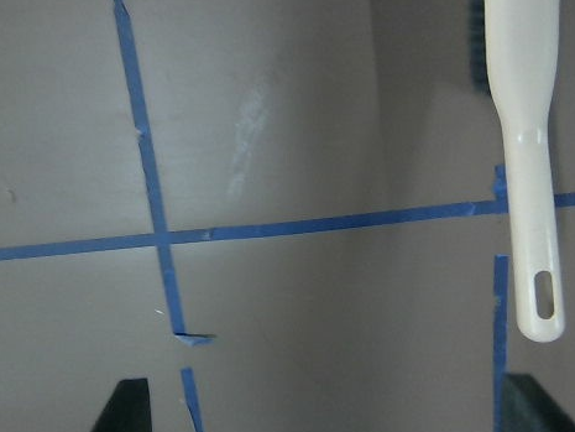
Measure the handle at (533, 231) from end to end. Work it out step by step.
Actual size ≈ 12.8 cm
Edges: (524, 130), (543, 340)
Size in pixels = √((543 − 524)² + (340 − 130)²) = 211 px
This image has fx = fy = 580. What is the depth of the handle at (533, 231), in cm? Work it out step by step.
Distance from the camera = focal length × actual size ÷ size in pixels = 580 × 12.8 ÷ 211 = 35.2 cm
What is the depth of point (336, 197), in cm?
40.5
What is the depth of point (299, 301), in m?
0.43
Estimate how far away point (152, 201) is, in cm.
40.9
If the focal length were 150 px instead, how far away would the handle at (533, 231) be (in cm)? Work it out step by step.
Distance from the camera = focal length × actual size ÷ size in pixels = 150 × 12.8 ÷ 211 = 9.1 cm
